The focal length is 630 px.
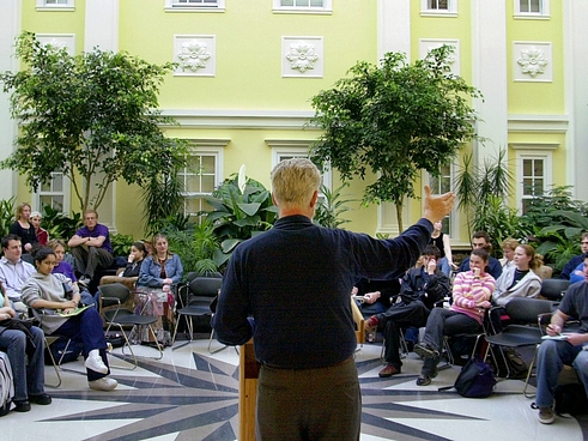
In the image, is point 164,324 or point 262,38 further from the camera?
point 262,38

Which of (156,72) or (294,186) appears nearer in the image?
(294,186)

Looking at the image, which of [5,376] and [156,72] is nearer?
[5,376]

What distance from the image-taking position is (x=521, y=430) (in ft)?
16.5

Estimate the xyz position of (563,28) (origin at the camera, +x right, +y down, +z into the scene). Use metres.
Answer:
(5.33, -3.81, 12.73)

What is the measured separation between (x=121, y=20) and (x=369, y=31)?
4.79m

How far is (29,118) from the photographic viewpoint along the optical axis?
35.2ft

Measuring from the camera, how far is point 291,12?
12.2 meters

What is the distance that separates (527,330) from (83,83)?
24.7 feet

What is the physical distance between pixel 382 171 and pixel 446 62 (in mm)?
2428

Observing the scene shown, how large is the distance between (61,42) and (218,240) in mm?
5111

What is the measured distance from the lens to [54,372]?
6.50 meters

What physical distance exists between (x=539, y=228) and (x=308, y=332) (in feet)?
33.1

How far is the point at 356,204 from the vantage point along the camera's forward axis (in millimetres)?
12067

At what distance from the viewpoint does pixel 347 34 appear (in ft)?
40.2

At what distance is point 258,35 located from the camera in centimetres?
1214

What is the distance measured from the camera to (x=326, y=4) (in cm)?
1229

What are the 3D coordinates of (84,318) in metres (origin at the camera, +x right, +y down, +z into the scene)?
(-2.06, 0.96, 6.06)

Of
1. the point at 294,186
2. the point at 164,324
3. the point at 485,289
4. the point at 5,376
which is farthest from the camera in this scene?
the point at 164,324

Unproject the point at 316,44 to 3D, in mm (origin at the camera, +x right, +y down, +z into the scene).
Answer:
(438, -3406, 12206)

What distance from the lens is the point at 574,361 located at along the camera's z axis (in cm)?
534

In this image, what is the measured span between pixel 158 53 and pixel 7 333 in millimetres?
7815

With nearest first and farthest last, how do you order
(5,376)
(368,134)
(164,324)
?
(5,376) → (164,324) → (368,134)
